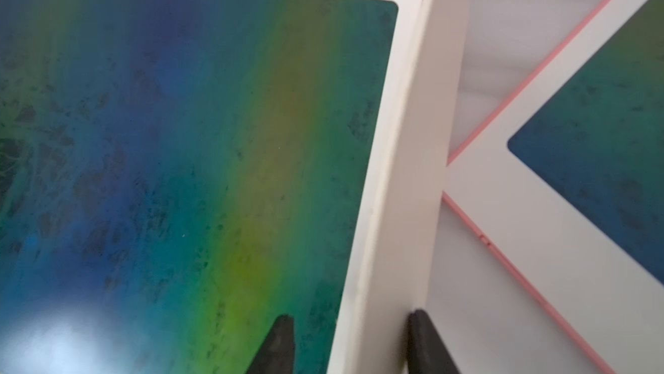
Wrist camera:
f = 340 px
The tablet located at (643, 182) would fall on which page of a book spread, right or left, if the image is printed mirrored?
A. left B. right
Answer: A
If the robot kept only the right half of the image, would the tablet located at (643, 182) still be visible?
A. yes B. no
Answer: A
